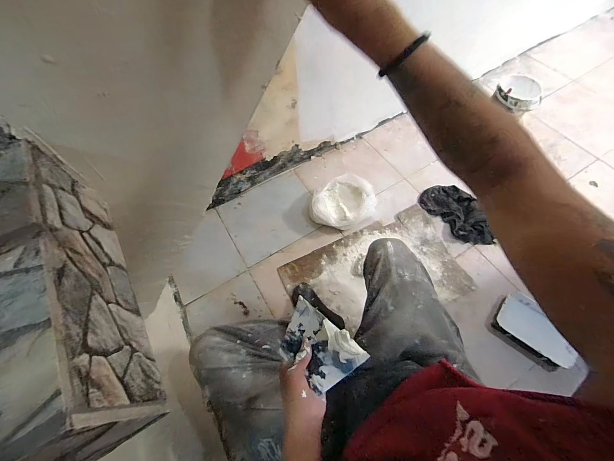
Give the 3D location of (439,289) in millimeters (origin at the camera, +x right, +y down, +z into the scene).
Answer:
(488, 216, 1006)

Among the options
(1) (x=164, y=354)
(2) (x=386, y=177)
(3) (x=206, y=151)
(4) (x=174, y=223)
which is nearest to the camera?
(3) (x=206, y=151)

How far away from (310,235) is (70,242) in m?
0.921

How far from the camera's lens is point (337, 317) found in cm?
90.3

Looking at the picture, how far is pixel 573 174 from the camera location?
123.6 cm

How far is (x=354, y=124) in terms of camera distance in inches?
49.95

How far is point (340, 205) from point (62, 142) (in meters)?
0.942

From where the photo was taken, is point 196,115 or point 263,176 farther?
point 263,176

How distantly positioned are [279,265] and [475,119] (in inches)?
34.34

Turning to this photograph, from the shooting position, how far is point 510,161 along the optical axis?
0.280m

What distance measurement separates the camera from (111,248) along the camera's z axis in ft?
1.092

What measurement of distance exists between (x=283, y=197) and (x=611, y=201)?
4.465 ft

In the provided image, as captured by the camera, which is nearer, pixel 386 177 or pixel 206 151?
pixel 206 151

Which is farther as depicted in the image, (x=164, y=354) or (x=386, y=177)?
(x=386, y=177)

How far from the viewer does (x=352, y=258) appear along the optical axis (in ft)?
3.474

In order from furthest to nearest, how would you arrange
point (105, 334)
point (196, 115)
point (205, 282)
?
1. point (205, 282)
2. point (196, 115)
3. point (105, 334)

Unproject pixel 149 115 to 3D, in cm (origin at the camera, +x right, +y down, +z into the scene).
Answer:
(-20.0, -14.6, 34.6)

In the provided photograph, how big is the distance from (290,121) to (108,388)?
1.038 metres

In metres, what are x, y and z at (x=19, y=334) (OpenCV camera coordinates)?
(-0.202, 0.073, 0.192)

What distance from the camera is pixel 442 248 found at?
1060mm

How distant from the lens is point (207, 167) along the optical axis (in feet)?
1.510

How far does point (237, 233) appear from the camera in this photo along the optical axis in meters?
1.142

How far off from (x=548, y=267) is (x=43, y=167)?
0.502 meters
